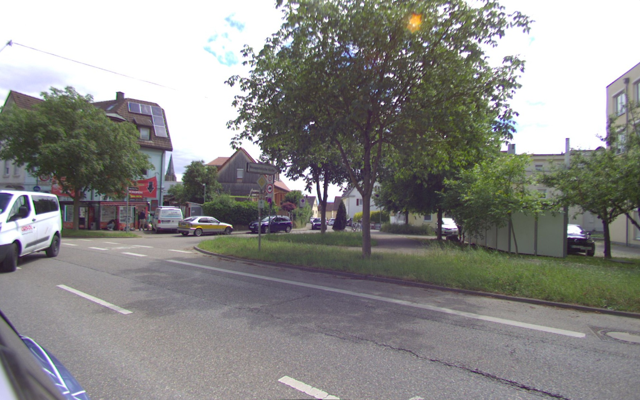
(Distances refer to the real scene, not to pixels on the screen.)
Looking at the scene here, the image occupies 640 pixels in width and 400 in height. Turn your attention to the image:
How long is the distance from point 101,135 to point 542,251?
25787 millimetres

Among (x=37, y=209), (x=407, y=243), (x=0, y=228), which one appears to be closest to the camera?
(x=0, y=228)

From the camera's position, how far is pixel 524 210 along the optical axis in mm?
12340

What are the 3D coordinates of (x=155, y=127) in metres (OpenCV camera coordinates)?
(-15.73, -6.86, 32.78)

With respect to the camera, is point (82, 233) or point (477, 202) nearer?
point (477, 202)

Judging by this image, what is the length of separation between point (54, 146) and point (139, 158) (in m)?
5.05

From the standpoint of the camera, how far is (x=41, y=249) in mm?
9877

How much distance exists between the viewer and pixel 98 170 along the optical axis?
20.1 metres

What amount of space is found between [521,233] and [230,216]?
2133 centimetres

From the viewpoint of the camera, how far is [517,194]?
14174 millimetres

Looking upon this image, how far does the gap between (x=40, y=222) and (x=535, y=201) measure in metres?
17.9

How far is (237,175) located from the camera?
3868 centimetres

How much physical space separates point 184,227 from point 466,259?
1881 cm

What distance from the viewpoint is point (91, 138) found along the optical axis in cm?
2413

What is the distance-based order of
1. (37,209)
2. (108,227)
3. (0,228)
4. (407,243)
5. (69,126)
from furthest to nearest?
(108,227), (69,126), (407,243), (37,209), (0,228)

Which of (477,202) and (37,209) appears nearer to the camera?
(37,209)

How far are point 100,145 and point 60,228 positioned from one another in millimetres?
11966

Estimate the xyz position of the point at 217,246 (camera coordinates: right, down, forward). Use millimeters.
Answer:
(-3900, 1855, 13232)

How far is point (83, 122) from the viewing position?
67.3ft

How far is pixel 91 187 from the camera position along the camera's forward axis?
24.1 meters

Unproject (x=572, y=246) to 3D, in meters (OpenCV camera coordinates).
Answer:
(11.66, 2.11, 15.08)

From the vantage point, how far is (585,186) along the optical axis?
12355 millimetres

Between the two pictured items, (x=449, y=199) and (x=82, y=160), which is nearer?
(x=449, y=199)
